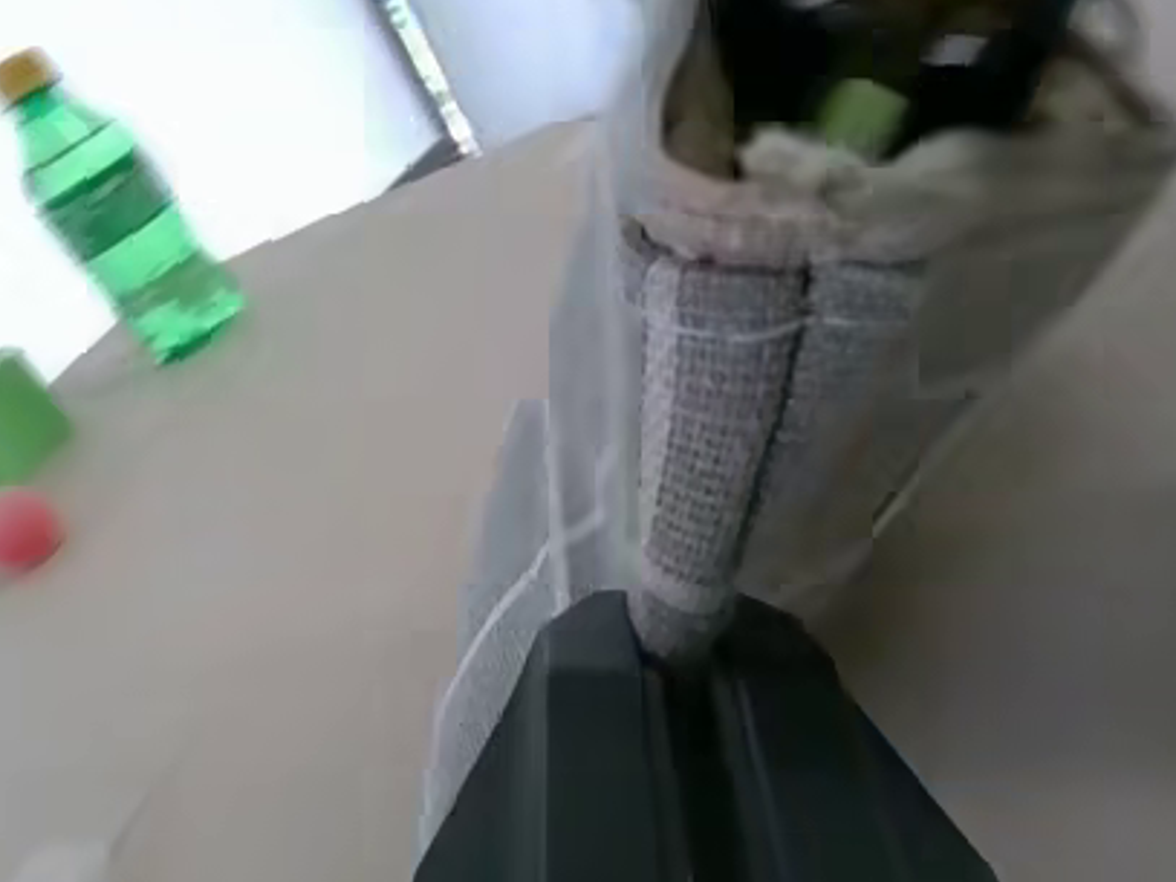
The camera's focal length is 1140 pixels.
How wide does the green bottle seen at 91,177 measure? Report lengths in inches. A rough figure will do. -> 2 in
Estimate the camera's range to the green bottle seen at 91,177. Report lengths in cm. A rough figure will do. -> 57 cm
